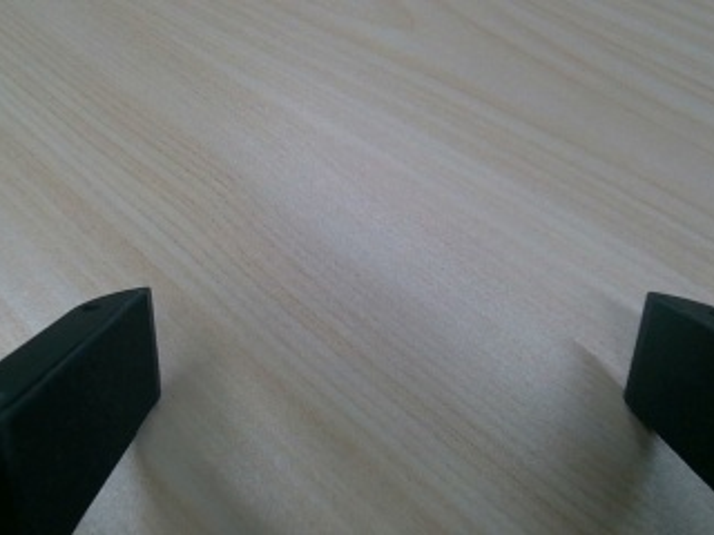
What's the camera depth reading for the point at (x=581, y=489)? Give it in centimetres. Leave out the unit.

9.0

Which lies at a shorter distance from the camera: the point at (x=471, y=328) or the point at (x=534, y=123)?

point at (x=471, y=328)

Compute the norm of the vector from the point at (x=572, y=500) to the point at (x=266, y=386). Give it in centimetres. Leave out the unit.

6.1

